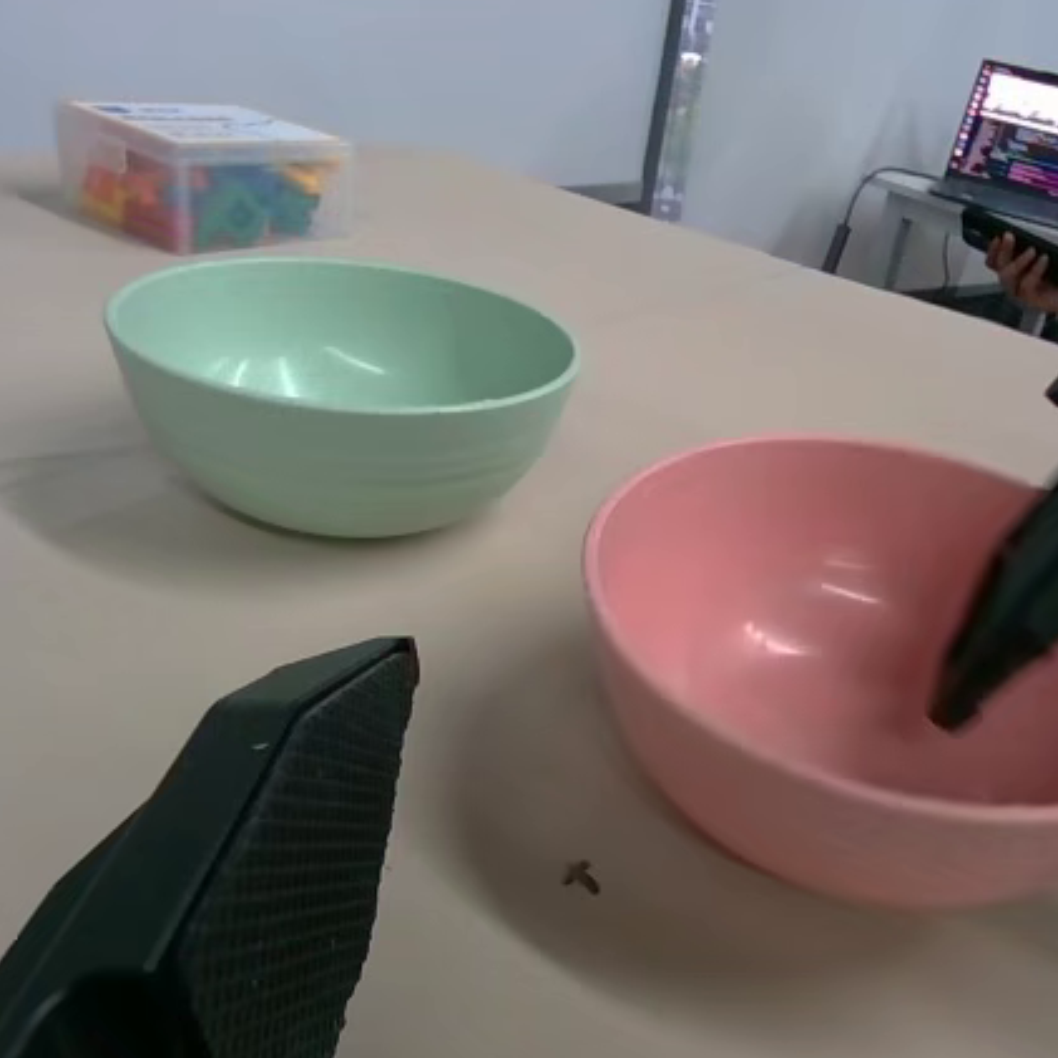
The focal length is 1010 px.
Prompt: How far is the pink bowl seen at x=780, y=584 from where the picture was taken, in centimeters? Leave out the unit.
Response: 28.5

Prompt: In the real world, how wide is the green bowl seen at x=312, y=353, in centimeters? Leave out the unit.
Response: 11.5

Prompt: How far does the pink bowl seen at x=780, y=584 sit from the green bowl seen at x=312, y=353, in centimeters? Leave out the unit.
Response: 20.0

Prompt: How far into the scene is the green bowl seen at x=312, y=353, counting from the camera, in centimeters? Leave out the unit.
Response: 36.7

